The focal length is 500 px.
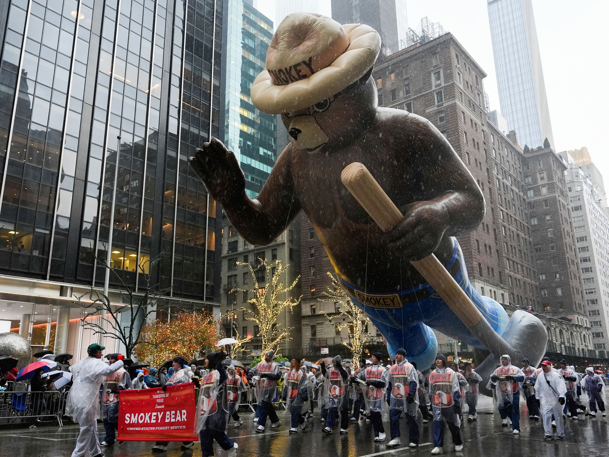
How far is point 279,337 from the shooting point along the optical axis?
4176 centimetres

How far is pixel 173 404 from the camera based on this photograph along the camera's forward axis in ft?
27.7

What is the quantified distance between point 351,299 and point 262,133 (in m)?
51.2

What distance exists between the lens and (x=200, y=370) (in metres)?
13.1

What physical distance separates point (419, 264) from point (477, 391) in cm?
906

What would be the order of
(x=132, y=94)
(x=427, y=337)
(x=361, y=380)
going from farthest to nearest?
(x=132, y=94) → (x=361, y=380) → (x=427, y=337)

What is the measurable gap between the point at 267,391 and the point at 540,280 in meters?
71.1

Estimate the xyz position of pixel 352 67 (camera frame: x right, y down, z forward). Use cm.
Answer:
(46, -155, 483)

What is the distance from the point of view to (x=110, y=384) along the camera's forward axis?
1020 cm

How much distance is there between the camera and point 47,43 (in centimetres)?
2960

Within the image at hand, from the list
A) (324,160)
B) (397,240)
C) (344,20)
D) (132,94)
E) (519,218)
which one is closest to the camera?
(397,240)

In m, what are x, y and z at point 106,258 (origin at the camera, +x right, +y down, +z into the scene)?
(-8.94, 1.34, 22.78)

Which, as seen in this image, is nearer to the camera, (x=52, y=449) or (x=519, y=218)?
(x=52, y=449)

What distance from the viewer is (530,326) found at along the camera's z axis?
755 cm

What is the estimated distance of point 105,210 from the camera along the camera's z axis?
30830 millimetres

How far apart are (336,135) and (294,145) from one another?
719mm

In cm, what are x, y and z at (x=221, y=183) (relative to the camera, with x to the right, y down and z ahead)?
(-96, -51, 579)

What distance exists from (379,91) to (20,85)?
28694mm

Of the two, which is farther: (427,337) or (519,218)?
(519,218)

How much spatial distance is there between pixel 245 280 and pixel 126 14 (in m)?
30.0

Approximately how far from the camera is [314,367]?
52.4 ft

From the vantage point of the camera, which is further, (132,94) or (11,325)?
(132,94)

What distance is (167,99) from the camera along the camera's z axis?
36.3m
